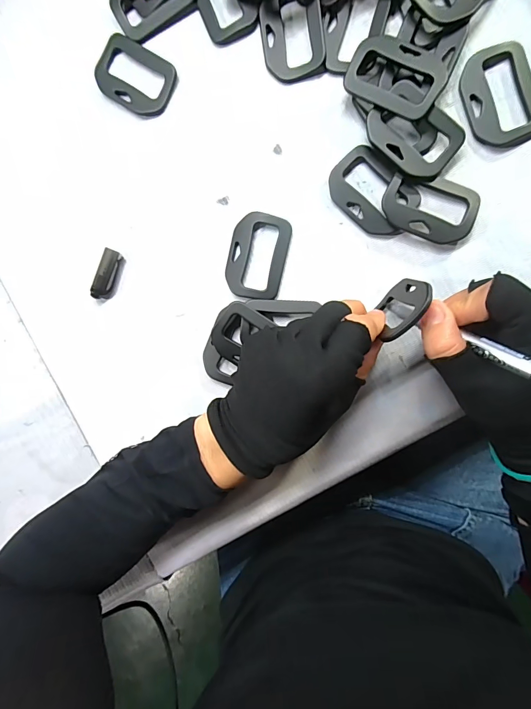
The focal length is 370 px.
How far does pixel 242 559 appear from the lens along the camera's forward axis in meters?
0.40

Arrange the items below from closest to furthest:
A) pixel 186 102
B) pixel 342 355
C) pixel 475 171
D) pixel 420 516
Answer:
1. pixel 342 355
2. pixel 475 171
3. pixel 186 102
4. pixel 420 516

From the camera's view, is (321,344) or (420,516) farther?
(420,516)

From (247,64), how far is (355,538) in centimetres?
41.4

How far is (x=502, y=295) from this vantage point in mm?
184

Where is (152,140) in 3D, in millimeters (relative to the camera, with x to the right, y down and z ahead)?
(-85, -162, 277)

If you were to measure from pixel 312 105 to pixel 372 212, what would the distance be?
88 millimetres

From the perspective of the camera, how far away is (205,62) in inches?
10.48

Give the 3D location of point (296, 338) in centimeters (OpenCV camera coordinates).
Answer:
(1.7, -0.9, 19.6)

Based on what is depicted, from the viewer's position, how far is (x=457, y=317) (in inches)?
8.09

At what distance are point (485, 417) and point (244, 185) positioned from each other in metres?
0.22

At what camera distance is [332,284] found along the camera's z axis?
267 mm

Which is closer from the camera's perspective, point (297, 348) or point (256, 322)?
point (297, 348)

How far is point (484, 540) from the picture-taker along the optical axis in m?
0.39

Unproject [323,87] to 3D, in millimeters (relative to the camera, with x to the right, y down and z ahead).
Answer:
(41, -187, 257)

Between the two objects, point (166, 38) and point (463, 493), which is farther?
point (463, 493)

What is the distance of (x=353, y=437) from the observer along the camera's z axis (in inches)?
10.65

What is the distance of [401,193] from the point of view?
25.0 cm

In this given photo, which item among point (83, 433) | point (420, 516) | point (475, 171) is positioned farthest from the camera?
point (420, 516)

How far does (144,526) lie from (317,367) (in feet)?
0.52

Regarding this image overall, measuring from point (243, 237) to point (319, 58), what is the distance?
5.09 inches

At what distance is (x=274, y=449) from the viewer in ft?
0.70

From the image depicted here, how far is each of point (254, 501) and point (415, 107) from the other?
29.5 cm
